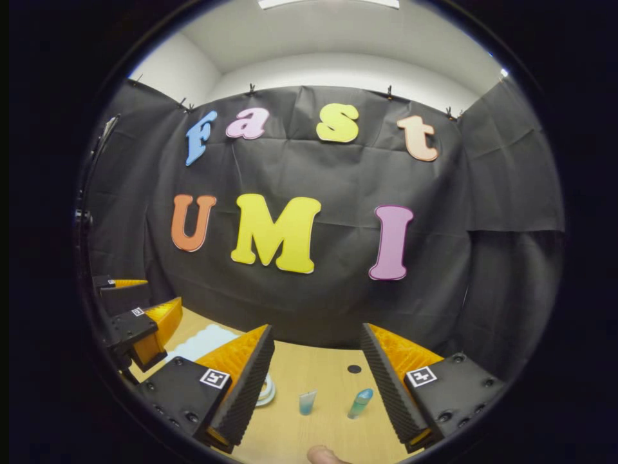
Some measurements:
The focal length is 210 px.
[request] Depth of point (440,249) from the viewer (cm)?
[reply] 76.1 centimeters from the camera.
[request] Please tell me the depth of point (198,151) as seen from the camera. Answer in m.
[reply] Around 0.970 meters.
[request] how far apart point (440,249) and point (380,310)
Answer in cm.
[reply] Roughly 38.2 centimeters in a straight line.
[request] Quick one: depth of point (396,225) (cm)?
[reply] 75.9 centimeters, roughly.
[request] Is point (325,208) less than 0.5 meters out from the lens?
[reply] no
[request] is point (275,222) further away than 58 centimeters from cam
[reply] yes
